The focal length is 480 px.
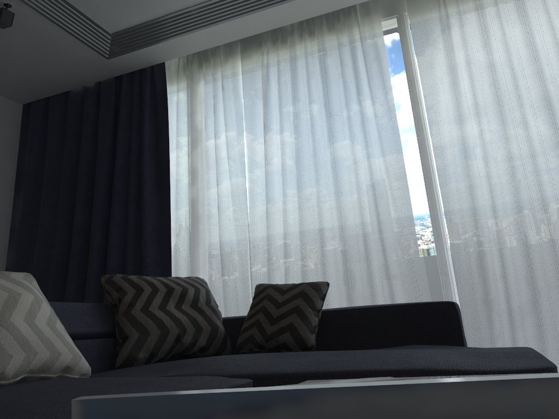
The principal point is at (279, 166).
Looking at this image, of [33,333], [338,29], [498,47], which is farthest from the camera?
[338,29]

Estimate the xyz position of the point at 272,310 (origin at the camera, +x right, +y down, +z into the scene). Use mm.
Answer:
(-35, 683, 2291)

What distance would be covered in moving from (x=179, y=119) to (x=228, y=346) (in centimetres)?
200

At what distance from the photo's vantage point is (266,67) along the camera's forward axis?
11.8 ft

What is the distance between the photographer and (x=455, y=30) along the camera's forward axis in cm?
315

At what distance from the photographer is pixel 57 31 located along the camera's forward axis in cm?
345

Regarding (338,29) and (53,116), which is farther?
(53,116)

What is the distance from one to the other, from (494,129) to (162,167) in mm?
2336

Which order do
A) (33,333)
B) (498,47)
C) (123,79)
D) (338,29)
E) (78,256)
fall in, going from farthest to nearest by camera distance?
(123,79) → (78,256) → (338,29) → (498,47) → (33,333)

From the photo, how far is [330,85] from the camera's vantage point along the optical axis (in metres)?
3.38

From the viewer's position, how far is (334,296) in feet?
9.86

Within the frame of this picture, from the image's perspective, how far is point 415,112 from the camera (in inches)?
126

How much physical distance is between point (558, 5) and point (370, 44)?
115 cm

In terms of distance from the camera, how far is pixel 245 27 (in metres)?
3.55

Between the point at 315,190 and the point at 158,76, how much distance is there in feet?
5.54

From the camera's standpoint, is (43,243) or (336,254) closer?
(336,254)

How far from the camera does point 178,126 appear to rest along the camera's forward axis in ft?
12.5

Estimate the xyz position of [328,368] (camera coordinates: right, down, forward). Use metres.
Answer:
(0.15, 0.62, 1.47)

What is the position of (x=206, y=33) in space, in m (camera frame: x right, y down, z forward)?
(-0.54, -0.99, 3.59)

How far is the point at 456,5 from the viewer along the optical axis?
3.15 metres

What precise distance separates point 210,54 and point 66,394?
311cm

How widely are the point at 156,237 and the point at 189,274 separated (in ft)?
1.21

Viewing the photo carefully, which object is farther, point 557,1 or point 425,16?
point 425,16
